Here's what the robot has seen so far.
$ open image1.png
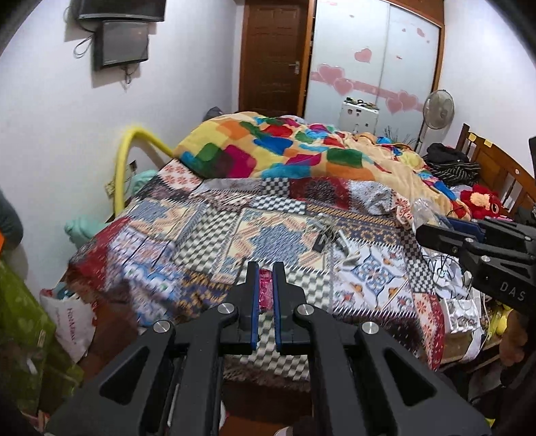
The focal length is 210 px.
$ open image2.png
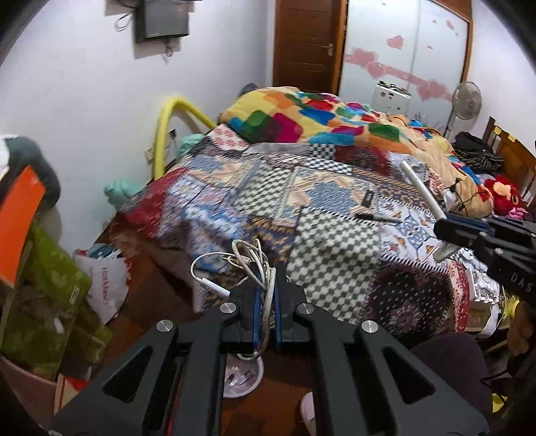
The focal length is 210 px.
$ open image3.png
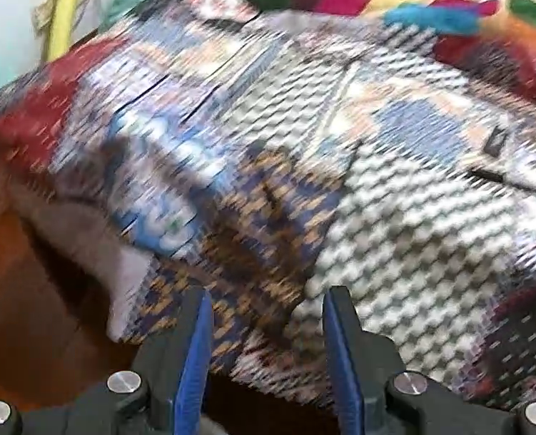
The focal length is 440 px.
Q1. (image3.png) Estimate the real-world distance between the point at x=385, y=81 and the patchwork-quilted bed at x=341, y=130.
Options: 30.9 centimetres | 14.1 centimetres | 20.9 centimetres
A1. 14.1 centimetres

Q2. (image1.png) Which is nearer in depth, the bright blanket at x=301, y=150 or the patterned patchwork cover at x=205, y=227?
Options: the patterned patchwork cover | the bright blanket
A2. the patterned patchwork cover

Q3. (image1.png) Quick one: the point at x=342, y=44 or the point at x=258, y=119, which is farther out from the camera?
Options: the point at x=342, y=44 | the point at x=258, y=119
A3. the point at x=342, y=44

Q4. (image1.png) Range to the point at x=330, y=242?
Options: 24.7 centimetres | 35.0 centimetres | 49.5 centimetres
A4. 49.5 centimetres

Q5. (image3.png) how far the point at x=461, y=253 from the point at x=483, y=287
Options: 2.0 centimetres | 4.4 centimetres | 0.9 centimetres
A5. 4.4 centimetres

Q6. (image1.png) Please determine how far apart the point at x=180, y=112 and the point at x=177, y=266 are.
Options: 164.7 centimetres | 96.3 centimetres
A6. 164.7 centimetres

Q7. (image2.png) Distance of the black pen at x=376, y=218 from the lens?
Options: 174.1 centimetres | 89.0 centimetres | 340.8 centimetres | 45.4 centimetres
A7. 45.4 centimetres

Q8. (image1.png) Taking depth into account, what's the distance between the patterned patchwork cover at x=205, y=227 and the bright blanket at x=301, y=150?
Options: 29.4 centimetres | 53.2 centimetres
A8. 53.2 centimetres

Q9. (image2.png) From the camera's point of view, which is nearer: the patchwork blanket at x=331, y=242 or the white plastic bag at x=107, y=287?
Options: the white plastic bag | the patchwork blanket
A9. the patchwork blanket

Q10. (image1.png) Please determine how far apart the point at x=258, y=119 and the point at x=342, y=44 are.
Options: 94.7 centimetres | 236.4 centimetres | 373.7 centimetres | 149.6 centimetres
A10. 149.6 centimetres

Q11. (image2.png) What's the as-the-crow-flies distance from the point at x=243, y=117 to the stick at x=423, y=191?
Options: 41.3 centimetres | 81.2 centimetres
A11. 81.2 centimetres

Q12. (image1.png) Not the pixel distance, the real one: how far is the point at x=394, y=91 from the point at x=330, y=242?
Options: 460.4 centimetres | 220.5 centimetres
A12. 220.5 centimetres

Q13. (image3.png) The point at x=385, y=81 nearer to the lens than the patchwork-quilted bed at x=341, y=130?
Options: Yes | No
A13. No

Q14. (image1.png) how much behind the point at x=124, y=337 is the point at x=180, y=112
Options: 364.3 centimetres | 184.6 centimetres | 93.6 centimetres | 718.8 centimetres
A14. 93.6 centimetres

